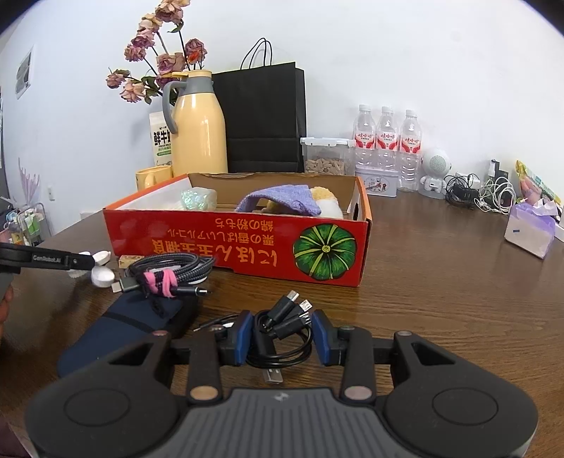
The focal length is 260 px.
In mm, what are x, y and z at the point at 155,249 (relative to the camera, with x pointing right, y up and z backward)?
(-154, 6, -292)

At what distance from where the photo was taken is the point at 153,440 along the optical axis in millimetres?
37

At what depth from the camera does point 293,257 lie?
0.831 feet

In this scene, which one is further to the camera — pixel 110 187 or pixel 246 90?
pixel 110 187

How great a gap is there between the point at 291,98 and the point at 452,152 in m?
0.47

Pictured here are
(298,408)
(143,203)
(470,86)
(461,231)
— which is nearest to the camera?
(298,408)

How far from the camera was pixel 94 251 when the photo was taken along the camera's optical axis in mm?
342

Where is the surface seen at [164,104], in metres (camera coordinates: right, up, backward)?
(-0.259, 0.327, -0.463)

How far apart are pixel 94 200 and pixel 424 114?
1.43m

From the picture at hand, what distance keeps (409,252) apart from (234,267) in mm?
227

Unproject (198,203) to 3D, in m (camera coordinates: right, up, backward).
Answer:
(-0.130, 0.079, -0.388)

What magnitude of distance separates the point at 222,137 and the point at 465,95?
2.250 feet

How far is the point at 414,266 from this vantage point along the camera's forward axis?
0.29m

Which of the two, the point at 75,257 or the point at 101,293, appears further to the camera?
the point at 101,293

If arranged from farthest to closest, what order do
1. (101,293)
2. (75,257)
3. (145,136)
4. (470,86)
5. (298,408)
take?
1. (145,136)
2. (470,86)
3. (101,293)
4. (75,257)
5. (298,408)

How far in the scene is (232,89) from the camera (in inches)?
23.40

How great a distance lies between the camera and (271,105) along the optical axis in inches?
22.95

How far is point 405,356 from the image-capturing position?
71 mm

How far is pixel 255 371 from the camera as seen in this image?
0.552ft

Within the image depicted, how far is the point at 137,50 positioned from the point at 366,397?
0.88 meters

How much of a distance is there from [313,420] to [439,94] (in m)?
0.80

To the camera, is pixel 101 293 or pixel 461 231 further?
pixel 461 231

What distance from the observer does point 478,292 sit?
0.769 feet
